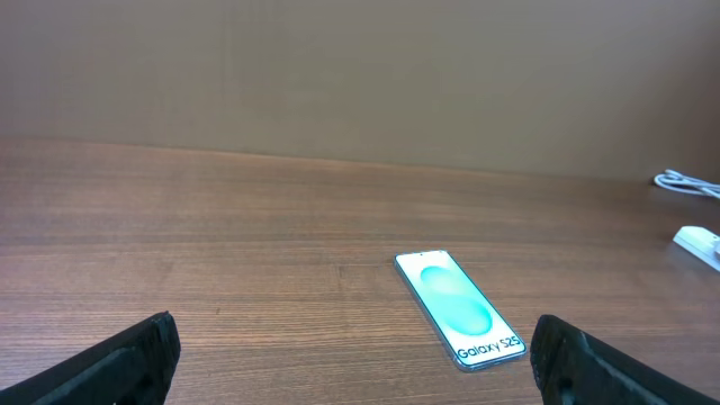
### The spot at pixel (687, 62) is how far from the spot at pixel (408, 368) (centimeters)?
75.8 cm

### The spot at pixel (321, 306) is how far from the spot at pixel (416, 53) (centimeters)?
41.4 cm

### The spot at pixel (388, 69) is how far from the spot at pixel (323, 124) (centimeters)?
13.4 cm

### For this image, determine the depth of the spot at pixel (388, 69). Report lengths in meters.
0.565 m

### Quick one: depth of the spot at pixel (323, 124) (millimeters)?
593 mm

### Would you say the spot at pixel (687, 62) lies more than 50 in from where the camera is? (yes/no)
No

